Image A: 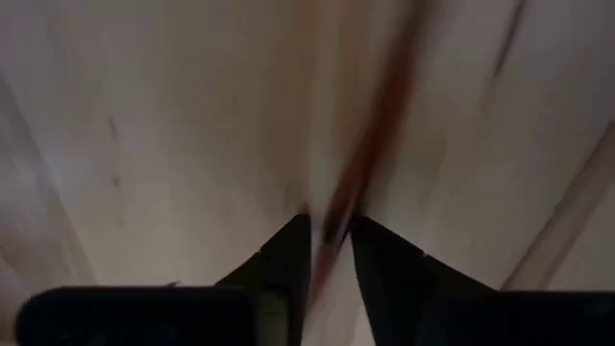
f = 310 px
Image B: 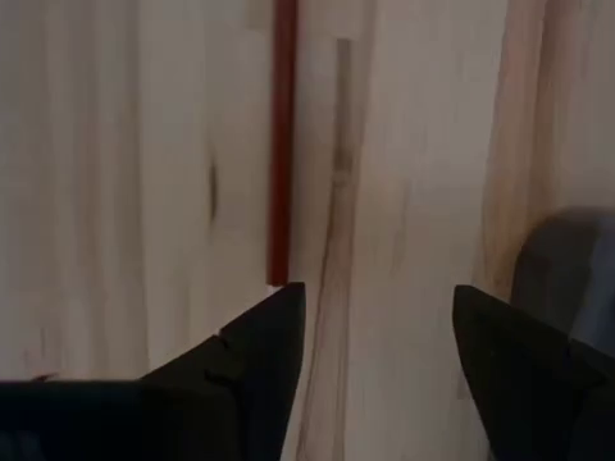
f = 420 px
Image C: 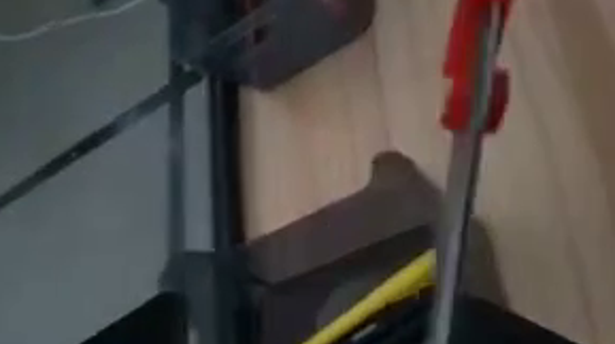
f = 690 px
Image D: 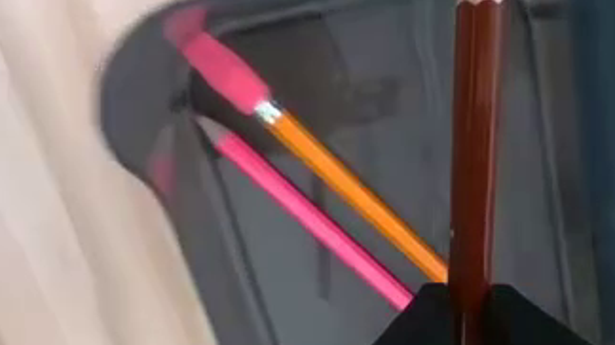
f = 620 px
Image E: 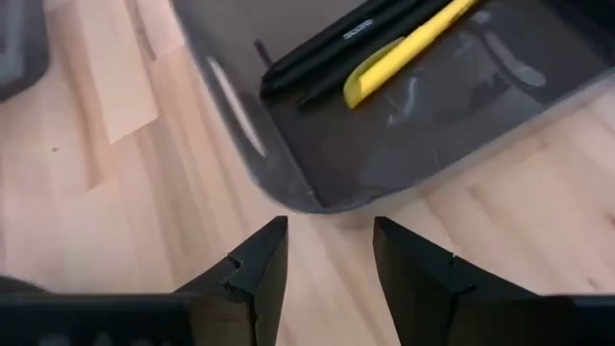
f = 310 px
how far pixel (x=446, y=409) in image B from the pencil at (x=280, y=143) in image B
Roughly 116 millimetres.
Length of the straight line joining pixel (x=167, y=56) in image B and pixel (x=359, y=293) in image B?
Roughly 96 millimetres.
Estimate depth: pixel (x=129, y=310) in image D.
Roughly 229 millimetres.
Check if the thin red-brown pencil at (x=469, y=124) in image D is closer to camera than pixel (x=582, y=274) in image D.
Yes.
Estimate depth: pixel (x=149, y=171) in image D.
Roughly 217 millimetres.
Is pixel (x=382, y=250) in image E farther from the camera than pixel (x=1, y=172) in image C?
No.
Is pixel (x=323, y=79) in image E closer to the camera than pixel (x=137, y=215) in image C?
Yes.
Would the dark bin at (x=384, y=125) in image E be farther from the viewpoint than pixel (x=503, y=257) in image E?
Yes.
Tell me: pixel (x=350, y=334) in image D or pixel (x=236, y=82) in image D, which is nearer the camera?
Pixel (x=236, y=82) in image D.
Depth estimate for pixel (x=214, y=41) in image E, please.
Roughly 232 millimetres.
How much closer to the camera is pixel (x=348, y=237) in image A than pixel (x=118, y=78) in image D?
106 millimetres.
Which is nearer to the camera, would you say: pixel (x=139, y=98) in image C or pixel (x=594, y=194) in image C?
Pixel (x=594, y=194) in image C.
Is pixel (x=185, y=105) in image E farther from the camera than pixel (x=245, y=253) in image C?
No.
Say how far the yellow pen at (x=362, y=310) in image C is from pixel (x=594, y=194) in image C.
Roughly 142 millimetres.
